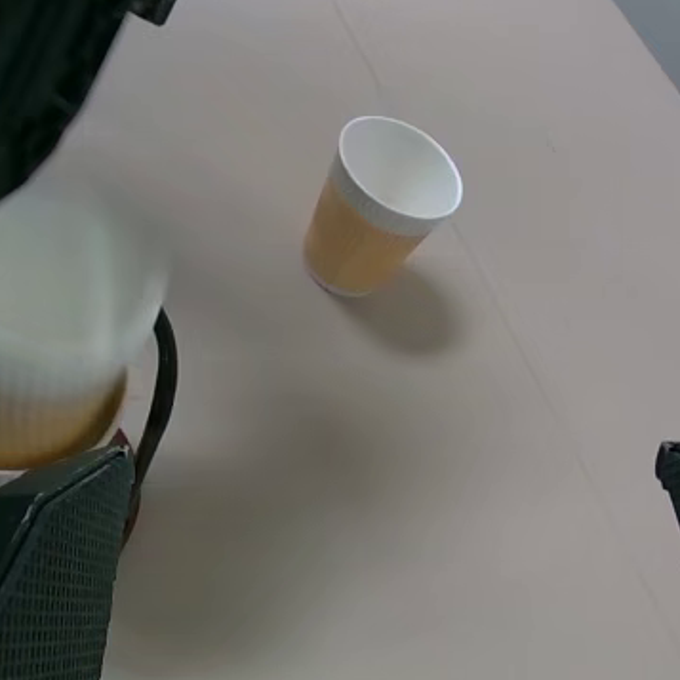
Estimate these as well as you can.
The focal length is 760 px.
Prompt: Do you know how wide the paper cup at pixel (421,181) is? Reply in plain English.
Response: I'd put it at 6.2 cm.

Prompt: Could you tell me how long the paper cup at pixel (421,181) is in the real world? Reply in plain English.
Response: It measures roughly 10.0 cm.

